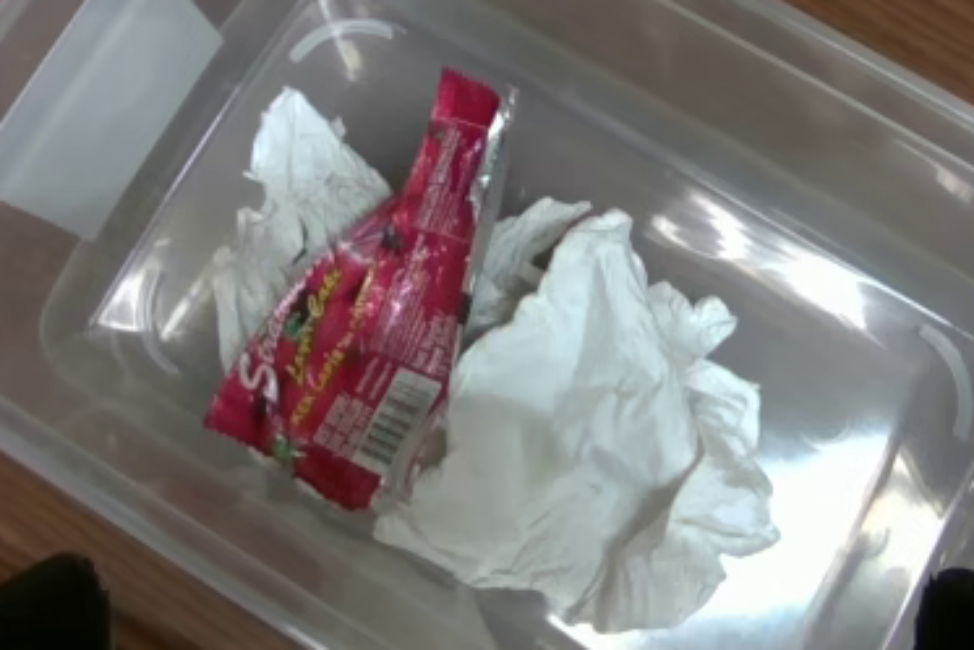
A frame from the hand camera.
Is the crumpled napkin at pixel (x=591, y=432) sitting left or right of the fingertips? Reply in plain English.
From the hand's current position, the crumpled napkin is to the right.
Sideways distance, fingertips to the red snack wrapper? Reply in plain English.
The horizontal offset in the image from the tool tip to the red snack wrapper is 0.045 m left.
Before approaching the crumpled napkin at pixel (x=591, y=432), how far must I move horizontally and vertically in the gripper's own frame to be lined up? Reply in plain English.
To line the gripper up with the crumpled napkin at pixel (x=591, y=432) in its own frame, it should move 0.025 m right and 0.081 m down.
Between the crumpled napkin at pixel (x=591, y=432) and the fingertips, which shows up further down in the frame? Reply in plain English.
The fingertips are further down in the frame.
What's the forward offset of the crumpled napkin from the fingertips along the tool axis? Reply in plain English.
The forward distance from the fingertips along the tool axis to the crumpled napkin is 0.150 m.
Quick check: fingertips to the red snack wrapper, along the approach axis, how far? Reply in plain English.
Counting only the direction the gripper points, the red snack wrapper is ahead of the jaw tips by 0.167 m.
